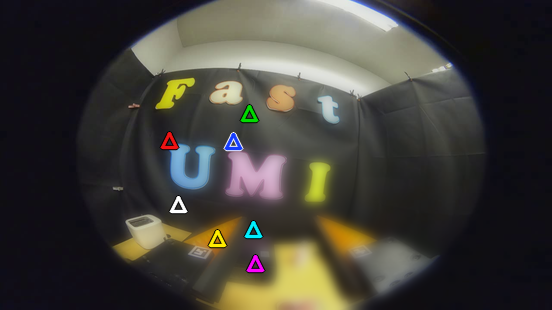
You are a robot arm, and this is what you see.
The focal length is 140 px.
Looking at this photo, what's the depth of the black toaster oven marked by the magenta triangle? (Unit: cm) Roughly 32.8 centimetres.
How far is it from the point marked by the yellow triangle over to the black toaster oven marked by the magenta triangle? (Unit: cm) Roughly 38.5 centimetres.
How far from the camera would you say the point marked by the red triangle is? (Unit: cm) Roughly 75.3 centimetres.
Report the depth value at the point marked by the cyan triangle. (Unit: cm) Roughly 80.8 centimetres.
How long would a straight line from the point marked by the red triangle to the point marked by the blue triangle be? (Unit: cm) Roughly 49.1 centimetres.
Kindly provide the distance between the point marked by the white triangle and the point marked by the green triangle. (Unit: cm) Roughly 86.3 centimetres.
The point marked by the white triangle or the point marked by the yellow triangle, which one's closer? The point marked by the yellow triangle.
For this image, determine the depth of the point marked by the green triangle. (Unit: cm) Roughly 88.0 centimetres.
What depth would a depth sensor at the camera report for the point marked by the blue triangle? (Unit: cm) Roughly 84.7 centimetres.
